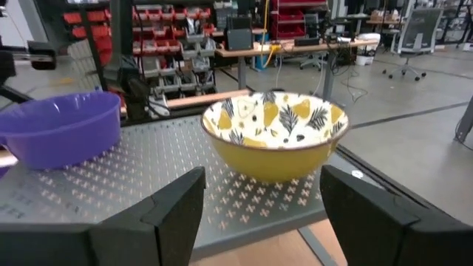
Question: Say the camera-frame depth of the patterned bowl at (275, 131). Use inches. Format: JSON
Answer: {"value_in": 9.9}

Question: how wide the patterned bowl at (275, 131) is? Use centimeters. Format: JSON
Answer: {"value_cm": 9.4}

